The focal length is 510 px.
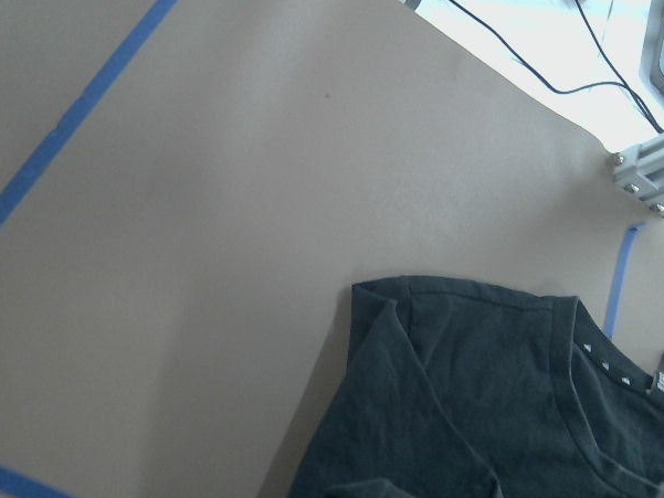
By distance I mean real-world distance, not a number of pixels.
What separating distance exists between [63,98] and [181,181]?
0.261 ft

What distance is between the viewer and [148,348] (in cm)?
27.6

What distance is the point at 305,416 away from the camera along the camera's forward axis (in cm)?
29.8

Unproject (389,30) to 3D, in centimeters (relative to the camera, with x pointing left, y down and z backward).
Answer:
(-4.5, -17.0, -40.1)

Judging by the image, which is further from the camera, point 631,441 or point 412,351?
point 631,441

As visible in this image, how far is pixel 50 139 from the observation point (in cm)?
28.6

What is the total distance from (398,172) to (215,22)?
160 mm

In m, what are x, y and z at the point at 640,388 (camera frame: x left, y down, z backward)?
(-0.238, 0.108, -0.393)

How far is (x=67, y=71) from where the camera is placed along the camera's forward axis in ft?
0.986

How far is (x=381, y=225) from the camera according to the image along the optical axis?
35.2 centimetres

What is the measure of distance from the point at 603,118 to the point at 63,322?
63.6cm

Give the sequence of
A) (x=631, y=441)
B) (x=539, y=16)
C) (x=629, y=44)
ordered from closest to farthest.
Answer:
1. (x=631, y=441)
2. (x=539, y=16)
3. (x=629, y=44)

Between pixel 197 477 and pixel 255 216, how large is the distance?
151mm

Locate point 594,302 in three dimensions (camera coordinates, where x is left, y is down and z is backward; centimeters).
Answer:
(-20.9, 4.2, -40.7)

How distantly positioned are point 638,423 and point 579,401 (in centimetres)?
5.9

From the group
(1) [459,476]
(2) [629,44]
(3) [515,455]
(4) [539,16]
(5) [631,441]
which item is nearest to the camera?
(1) [459,476]

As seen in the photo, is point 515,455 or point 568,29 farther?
point 568,29

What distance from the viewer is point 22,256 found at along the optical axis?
0.266 meters

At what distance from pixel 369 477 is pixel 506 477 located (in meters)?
0.101

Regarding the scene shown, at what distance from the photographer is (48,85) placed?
29.4 centimetres

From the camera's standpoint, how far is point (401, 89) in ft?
1.280

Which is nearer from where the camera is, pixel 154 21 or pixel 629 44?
pixel 154 21

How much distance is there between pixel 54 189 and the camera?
0.920ft
